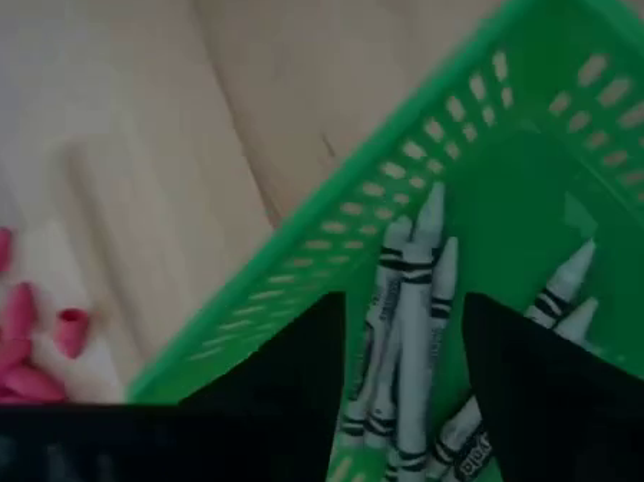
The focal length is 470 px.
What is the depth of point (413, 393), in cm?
14.9
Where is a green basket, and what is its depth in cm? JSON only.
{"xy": [581, 142], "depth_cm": 13.6}
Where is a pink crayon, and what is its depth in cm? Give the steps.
Location: (70, 332)
Endpoints: (65, 355), (75, 309)
Size in the image = √((75 - 65)² + (355 - 309)²) = 47 px
Actual size ≈ 1.9 cm
Distance = focal length × actual size / size in the image = 470 × 1.9 / 47 = 19.0 cm
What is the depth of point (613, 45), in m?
0.09
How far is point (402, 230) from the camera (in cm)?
14.9
